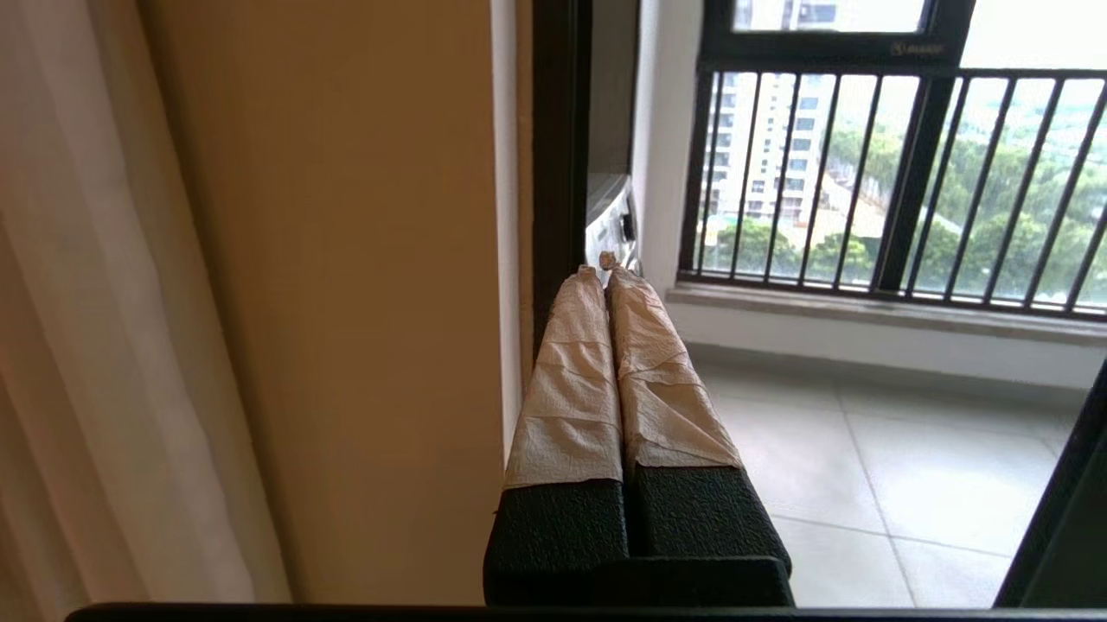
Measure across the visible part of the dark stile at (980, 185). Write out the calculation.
Physical size ≈ 85.9 cm
Endpoints: (946, 299), (1012, 80)
Apparent size = sqrt((1012 - 946)^2 + (299 - 80)^2) = 229 px
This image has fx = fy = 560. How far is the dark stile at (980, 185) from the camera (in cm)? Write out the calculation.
Depth = focal length * physical size / apparent size = 560 * 85.9 / 229 = 210.1 cm
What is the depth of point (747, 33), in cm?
214.1
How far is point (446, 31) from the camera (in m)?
0.395
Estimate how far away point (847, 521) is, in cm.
158.3
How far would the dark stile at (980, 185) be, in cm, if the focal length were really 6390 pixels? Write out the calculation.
Depth = focal length * physical size / apparent size = 6390 * 85.9 / 229 = 2396.9 cm
